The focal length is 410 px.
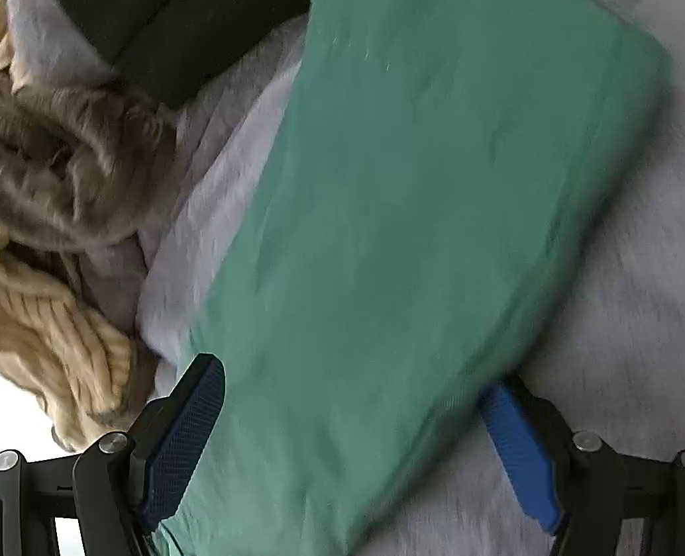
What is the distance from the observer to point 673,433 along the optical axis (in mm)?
68

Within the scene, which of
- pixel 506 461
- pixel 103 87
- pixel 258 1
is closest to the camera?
pixel 506 461

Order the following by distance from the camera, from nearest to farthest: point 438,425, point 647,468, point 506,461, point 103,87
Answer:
point 647,468 < point 506,461 < point 438,425 < point 103,87

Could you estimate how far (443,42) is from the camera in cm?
10.2

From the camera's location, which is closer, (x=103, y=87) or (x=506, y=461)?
(x=506, y=461)

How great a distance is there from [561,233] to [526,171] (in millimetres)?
18

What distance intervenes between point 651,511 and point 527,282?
0.06 m

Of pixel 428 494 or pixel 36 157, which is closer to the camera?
pixel 428 494

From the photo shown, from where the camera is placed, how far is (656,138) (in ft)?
0.24

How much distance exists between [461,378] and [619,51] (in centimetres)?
9.2

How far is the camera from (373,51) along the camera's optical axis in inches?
4.93

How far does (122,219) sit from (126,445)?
0.919 ft

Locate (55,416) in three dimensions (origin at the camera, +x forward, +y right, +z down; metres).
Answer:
(0.479, -0.429, 0.215)

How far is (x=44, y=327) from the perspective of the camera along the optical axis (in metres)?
0.39

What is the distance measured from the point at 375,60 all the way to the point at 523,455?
4.96 inches

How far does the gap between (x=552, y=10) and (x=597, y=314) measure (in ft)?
0.25

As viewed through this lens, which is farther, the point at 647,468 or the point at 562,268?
the point at 562,268

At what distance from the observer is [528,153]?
0.09 meters

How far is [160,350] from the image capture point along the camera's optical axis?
0.39 metres

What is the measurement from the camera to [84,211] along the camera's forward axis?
0.930 feet

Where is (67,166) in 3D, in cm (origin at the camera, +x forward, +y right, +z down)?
(29.4, -24.5, -9.4)

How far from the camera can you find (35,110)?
266mm

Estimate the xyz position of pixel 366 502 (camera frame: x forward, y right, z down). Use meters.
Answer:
(0.136, 0.008, 0.084)
